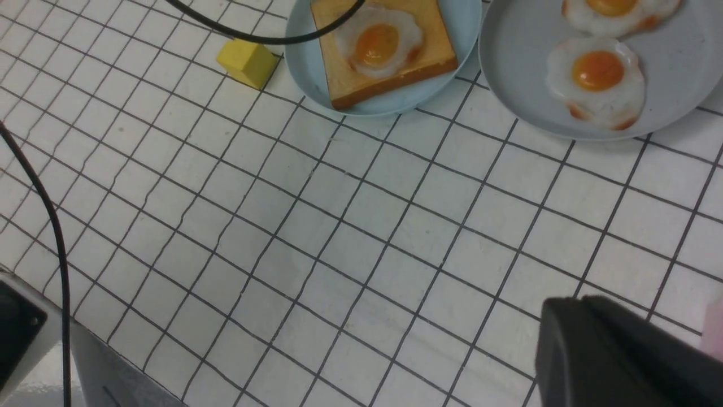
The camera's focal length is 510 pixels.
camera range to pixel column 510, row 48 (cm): 44
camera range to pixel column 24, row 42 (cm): 64
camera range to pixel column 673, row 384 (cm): 8
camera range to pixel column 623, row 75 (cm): 40
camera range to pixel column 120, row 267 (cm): 49
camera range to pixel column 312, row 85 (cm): 48
